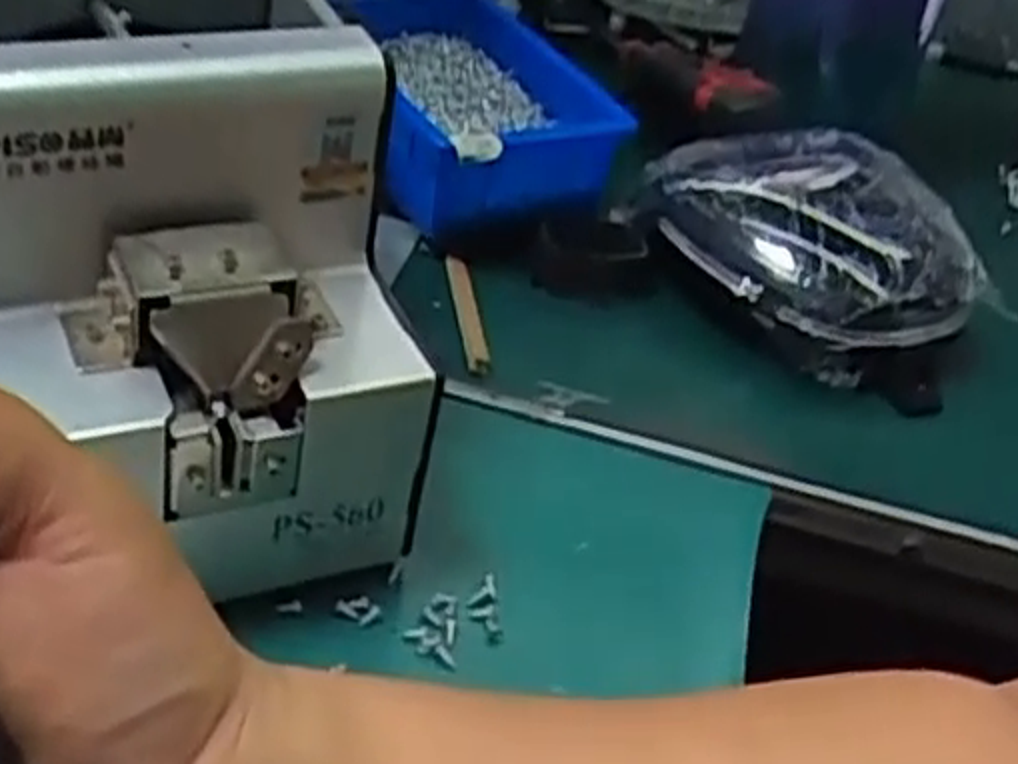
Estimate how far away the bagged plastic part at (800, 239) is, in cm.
52.0
